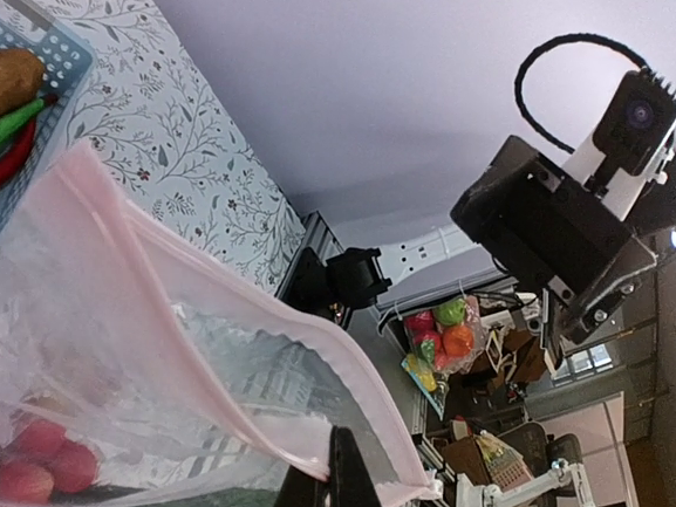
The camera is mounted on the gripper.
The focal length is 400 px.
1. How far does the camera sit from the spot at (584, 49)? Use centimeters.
Approx. 53.1 cm.
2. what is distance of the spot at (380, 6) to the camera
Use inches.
Approx. 22.3 in.
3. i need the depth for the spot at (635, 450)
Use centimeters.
Approx. 346.6 cm.
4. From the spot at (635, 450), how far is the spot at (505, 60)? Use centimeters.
Approx. 512.3 cm.
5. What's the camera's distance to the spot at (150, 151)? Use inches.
Approx. 18.2 in.
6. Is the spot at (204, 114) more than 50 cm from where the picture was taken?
Yes.
